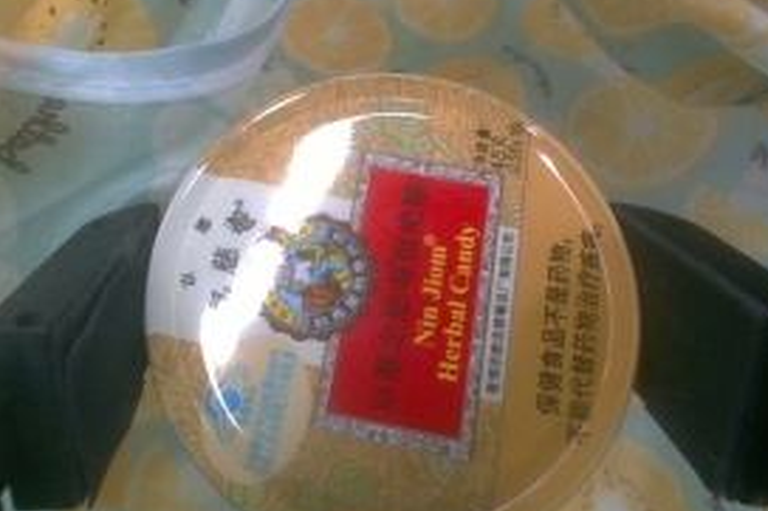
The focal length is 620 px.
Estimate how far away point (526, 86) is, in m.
0.252
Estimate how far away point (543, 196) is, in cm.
8.0
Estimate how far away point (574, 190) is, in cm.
8.1
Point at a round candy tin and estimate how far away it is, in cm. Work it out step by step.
Position in the image: (393, 300)
Opposite edges: (148, 307), (633, 307)
Size in the image = 633 - 148 = 485 px
Actual size ~ 6.1 cm
Depth = focal length * actual size / size in the image = 620 * 6.1 / 485 = 7.8 cm
